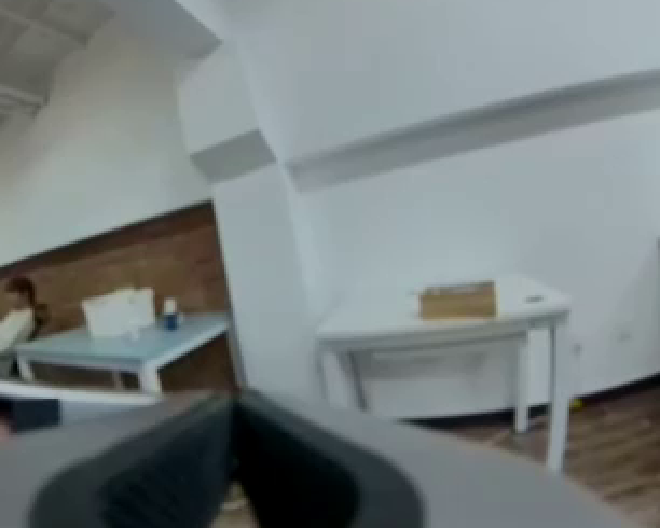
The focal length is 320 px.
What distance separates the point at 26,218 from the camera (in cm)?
208.2

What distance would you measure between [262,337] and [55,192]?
2.104 m

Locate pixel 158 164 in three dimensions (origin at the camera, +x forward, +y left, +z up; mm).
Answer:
(1710, 1011, 605)

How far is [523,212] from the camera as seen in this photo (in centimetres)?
146.2

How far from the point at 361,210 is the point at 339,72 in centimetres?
66.4

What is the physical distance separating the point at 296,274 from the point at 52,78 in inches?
109.42

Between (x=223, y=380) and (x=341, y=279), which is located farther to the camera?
(x=223, y=380)

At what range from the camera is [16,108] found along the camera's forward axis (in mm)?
1824

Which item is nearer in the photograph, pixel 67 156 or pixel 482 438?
pixel 482 438

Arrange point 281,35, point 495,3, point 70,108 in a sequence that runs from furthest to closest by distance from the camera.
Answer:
point 70,108, point 281,35, point 495,3

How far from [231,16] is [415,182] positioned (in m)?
1.343

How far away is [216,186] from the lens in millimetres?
1563

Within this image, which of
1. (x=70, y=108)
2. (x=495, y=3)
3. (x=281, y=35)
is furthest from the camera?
(x=70, y=108)

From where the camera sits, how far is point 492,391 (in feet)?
5.126

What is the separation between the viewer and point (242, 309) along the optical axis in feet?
5.243

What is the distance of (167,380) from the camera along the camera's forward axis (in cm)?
201.0

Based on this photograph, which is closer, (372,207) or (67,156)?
(372,207)

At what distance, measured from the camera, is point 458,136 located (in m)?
1.480

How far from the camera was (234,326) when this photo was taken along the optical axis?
1818mm

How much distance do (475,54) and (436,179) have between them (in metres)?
0.579

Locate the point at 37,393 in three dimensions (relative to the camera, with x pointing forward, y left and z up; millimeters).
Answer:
(80, 98, -49)

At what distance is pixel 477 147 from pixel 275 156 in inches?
37.02

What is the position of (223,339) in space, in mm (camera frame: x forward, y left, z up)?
(1868, 622, -466)
